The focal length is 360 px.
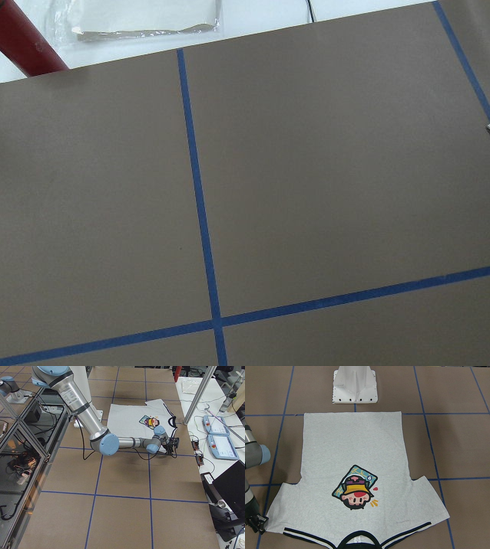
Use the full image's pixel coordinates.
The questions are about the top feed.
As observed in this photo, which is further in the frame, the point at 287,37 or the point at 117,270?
the point at 287,37

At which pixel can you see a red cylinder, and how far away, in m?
[26,45], 0.540 m

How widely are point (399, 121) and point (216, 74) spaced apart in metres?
0.268

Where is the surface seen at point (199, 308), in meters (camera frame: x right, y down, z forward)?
(-0.053, 0.148, 0.419)

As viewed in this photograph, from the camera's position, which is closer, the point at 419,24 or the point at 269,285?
the point at 269,285

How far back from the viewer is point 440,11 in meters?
0.543

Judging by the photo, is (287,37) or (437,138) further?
(287,37)

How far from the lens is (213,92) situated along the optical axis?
20.48 inches

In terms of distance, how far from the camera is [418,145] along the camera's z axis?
18.55 inches

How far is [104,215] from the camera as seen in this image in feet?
1.532

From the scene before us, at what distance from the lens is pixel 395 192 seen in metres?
0.451

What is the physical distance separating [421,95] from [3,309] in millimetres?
610

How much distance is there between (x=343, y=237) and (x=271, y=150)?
5.81 inches

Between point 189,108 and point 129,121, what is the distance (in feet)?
0.291

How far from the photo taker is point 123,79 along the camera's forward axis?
21.21 inches

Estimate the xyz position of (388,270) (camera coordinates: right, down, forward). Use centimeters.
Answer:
(16.9, 10.3, 42.0)

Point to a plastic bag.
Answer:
[146,17]

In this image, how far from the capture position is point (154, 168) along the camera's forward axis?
1.592ft

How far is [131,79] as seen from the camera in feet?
1.764
